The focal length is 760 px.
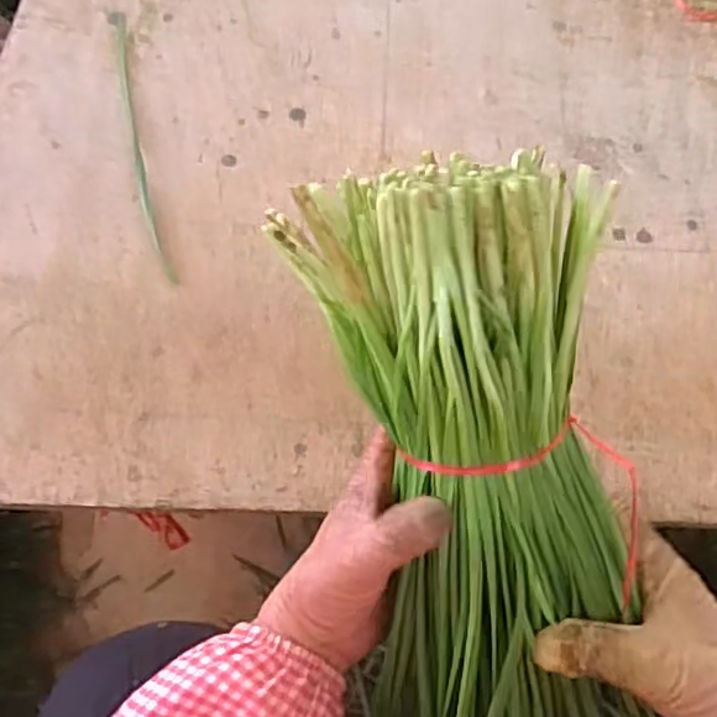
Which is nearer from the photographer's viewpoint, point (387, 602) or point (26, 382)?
point (387, 602)

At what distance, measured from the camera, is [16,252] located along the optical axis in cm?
55.3

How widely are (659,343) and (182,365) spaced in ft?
1.06

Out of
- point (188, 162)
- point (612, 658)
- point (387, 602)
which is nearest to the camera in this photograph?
point (612, 658)

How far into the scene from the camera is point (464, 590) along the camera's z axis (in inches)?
12.83

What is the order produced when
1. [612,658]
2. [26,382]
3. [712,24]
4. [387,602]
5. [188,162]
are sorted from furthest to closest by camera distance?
[712,24]
[188,162]
[26,382]
[387,602]
[612,658]

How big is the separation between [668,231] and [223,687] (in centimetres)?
44.1

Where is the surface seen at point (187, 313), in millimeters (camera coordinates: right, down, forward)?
(-113, -30, 531)

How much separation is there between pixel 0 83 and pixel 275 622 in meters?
0.49

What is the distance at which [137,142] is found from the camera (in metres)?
0.60

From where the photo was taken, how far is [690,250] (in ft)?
1.81

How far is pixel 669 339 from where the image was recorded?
1.690ft

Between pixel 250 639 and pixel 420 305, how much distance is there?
0.549ft

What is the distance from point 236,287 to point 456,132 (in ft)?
0.71

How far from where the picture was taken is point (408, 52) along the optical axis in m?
0.65

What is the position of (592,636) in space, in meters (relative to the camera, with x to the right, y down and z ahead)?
(0.103, 0.121, 0.320)

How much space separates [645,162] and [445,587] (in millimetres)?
412

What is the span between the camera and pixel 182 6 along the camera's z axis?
0.67 meters

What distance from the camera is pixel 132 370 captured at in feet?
1.68

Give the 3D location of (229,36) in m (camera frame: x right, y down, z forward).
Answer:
(-0.104, -0.267, 0.656)

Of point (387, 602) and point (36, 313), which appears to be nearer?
point (387, 602)

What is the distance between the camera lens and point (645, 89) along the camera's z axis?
0.63 metres

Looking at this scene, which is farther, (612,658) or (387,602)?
(387,602)
